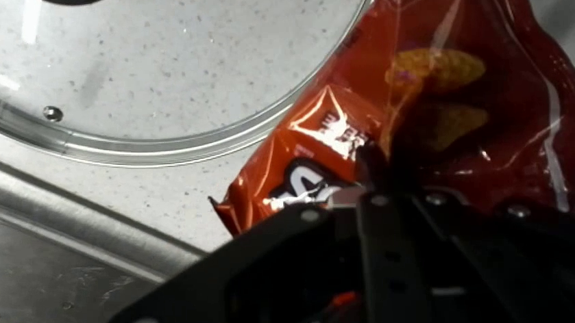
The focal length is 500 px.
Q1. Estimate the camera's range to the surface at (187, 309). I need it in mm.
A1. 91 millimeters

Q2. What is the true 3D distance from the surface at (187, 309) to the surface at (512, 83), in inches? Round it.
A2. 4 inches

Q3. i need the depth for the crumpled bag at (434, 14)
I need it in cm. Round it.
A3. 15 centimeters

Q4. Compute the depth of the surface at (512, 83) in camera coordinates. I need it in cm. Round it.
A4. 15 centimeters

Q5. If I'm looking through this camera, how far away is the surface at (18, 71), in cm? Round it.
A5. 27 centimeters

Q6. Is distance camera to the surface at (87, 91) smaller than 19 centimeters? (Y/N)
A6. N

